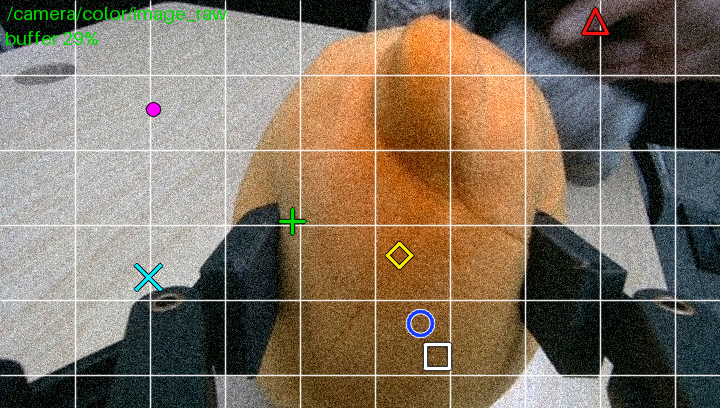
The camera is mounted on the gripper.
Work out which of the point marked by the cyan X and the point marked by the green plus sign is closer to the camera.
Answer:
The point marked by the green plus sign.
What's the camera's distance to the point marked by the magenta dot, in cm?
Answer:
30.9 centimetres.
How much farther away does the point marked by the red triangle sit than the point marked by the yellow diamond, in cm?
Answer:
10.3 centimetres.
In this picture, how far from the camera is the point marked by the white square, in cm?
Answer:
7.3 centimetres.
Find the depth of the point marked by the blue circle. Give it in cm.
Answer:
7.2 centimetres.
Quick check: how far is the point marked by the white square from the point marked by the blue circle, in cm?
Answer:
0.8 centimetres.
